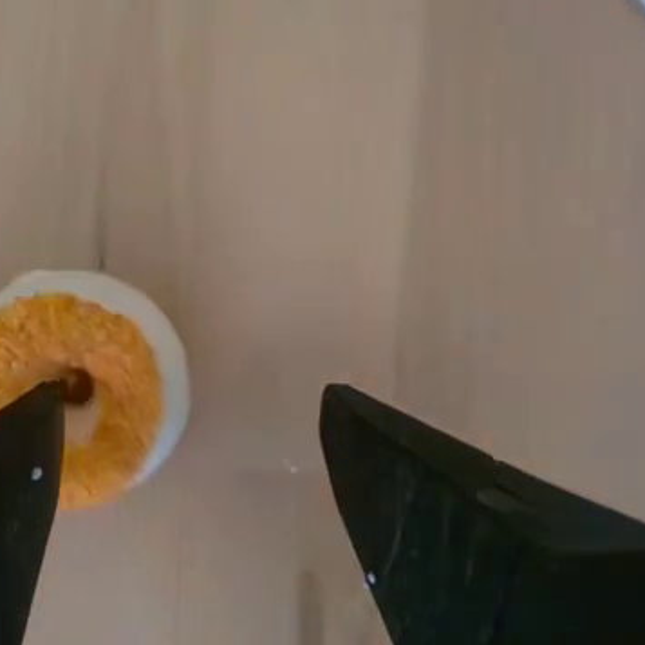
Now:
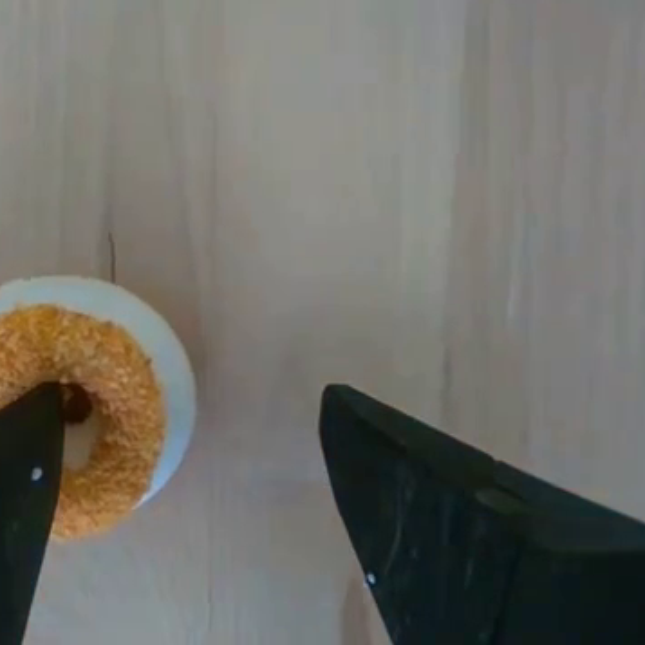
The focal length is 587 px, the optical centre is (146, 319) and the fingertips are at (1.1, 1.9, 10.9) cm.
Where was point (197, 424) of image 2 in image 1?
[191, 413]
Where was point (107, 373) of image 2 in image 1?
[114, 359]
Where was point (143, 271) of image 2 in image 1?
[136, 268]
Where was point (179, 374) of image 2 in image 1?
[177, 365]
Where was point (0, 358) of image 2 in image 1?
[20, 338]
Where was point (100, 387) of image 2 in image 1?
[106, 372]
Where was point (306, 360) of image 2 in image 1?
[281, 355]
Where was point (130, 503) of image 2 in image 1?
[126, 482]
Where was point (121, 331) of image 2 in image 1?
[130, 322]
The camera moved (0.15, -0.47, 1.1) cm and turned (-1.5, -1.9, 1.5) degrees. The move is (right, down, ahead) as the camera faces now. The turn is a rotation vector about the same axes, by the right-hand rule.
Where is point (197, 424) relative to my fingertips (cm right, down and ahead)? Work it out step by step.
In image 1: (191, 413)
Lens distortion: small
Without the rotation = (191, 413) rotated by (1.5, 1.9, -1.5) degrees = (213, 396)
Shift in y = 396 - 424 = -28 px
Pixels from centre = 396 - 319 = 77 px
Depth = (focal length * move down - pixels from centre * move ahead) / shift = (587 * (-0.47) - 77 * 1.1) / (-28) = (-275.89 - 84.7) / (-28) = -360.59 / (-28) = 12.9 cm
Right of the camera = (x - centre x) * depth / focal length = (197 - 146) * 12.9 / 587 = 1.1 cm
Down from the camera = (y - centre y) * depth / focal length = (424 - 319) * 12.9 / 587 = 2.3 cm
From the fingertips = (right, down, depth) - fingertips = (1.1, 2.3, 12.9) - (1.1, 1.9, 10.9) = (0.0, 0.4, 2.0) cm
Between the fingers? no
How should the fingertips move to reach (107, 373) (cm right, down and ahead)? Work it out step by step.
In image 1: (114, 359)
Lens distortion: small
Without the rotation = (114, 359) rotated by (1.5, 1.9, -1.5) degrees = (134, 344)
Shift in y = 344 - 373 = -29 px
Pixels from centre = 344 - 319 = 25 px
Depth = (focal length * move down - pixels from centre * move ahead) / shift = (587 * (-0.47) - 25 * 1.1) / (-29) = (-275.89 - 27.5) / (-29) = -303.39 / (-29) = 10.5 cm
Right of the camera = (x - centre x) * depth / focal length = (107 - 146) * 10.5 / 587 = -0.7 cm
Down from the camera = (y - centre y) * depth / focal length = (373 - 319) * 10.5 / 587 = 1.0 cm
From the fingertips = (right, down, depth) - fingertips = (-0.7, 1.0, 10.5) - (1.1, 1.9, 10.9) = (-1.8, -0.9, -0.4) cm
Between the fingers? yes
